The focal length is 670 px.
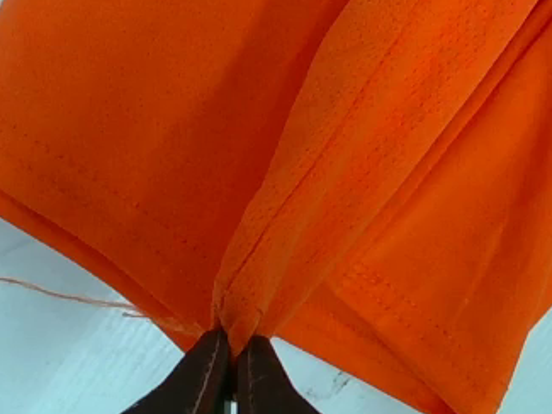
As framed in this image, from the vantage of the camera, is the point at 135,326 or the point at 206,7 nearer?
the point at 206,7

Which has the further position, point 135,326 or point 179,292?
point 135,326

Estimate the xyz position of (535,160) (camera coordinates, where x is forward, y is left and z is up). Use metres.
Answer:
(0.214, -0.082, 0.014)

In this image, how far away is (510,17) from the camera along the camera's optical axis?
0.17 metres

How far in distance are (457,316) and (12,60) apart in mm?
155

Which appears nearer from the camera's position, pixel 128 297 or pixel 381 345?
pixel 128 297

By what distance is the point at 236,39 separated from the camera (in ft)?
0.63

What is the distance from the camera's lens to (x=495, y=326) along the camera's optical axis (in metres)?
0.22

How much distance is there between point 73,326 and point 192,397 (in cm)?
11.9

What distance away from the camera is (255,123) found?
0.19 meters

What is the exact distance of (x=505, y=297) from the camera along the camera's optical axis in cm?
21.5

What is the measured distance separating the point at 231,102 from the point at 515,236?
0.10 meters

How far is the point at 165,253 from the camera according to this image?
0.19 metres

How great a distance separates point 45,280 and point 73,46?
71 mm

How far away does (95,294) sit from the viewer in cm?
20.8

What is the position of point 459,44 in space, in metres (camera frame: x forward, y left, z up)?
(0.171, -0.046, 0.040)

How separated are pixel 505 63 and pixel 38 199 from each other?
14.4 cm

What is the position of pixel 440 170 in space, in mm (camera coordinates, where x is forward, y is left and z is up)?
(213, -52, 11)

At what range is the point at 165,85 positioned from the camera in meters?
0.19

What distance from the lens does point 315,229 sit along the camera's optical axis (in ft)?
0.50

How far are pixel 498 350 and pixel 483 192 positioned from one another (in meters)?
0.05
